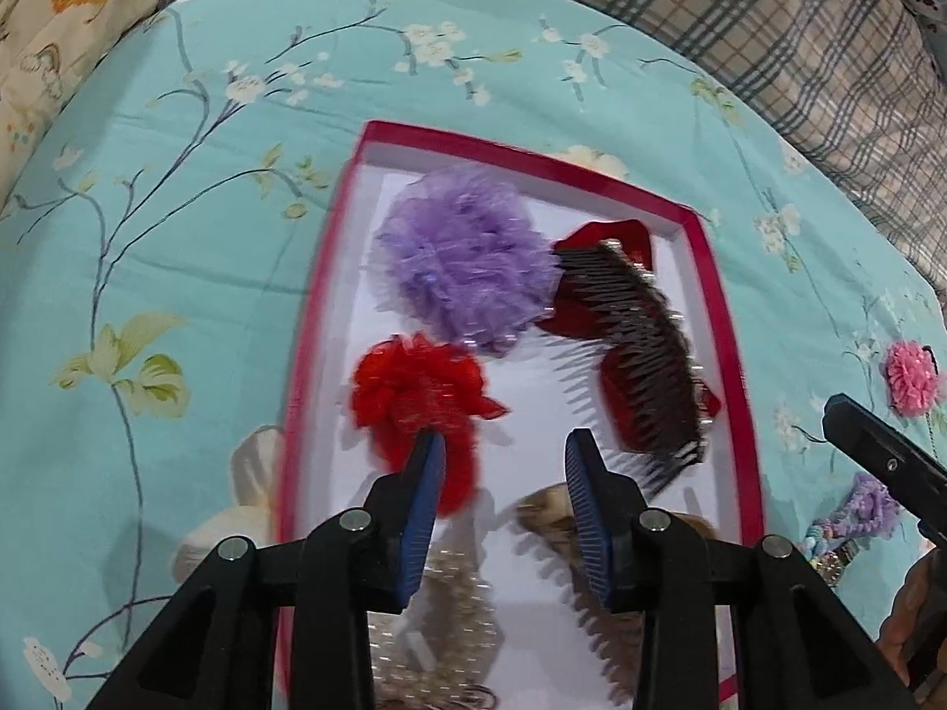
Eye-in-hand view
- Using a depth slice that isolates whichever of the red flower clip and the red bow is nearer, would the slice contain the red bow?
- no
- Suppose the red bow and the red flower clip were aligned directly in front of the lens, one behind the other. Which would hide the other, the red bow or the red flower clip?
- the red flower clip
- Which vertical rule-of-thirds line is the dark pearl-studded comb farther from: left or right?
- left
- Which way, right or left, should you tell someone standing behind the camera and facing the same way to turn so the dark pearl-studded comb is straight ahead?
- right
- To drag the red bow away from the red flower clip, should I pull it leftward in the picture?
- no
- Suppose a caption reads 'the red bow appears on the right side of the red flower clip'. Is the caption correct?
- yes
